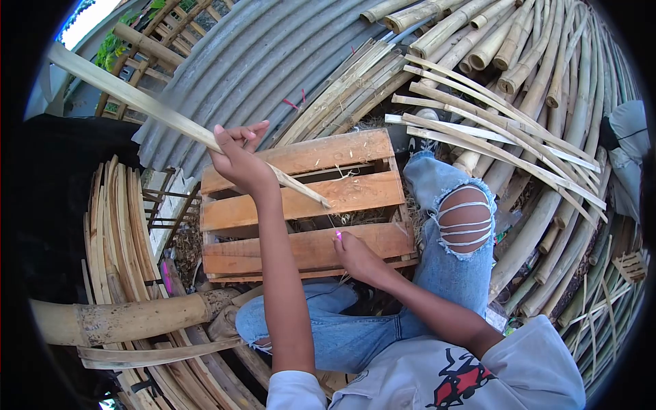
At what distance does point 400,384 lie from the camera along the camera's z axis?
21.0 cm

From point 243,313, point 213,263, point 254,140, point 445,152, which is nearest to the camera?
point 254,140

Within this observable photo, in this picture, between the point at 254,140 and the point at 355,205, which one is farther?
the point at 355,205

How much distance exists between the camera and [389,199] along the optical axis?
50.0 cm

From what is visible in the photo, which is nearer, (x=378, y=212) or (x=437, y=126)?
(x=437, y=126)

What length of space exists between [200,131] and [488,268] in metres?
0.500

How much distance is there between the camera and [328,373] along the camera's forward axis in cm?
50.1

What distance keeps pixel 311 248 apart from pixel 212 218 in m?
0.322

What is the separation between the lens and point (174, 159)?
0.706 metres

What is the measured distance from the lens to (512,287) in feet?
2.080

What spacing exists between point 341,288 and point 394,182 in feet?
1.227

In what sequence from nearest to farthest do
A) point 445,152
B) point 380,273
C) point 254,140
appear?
point 254,140 → point 380,273 → point 445,152

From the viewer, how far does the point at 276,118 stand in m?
0.903

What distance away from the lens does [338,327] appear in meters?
0.424

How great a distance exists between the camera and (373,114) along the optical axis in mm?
923

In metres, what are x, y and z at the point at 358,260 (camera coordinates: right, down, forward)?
(0.039, 0.103, 0.356)

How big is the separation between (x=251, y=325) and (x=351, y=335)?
23.2cm

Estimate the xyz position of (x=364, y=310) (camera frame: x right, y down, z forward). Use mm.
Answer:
(125, 472, 818)

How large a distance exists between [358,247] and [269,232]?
6.73 inches

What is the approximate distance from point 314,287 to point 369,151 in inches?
16.98

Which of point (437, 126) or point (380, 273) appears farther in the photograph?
point (437, 126)

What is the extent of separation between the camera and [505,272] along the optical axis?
43.4 cm

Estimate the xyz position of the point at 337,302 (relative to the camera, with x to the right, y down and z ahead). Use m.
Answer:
(0.007, 0.310, 0.592)
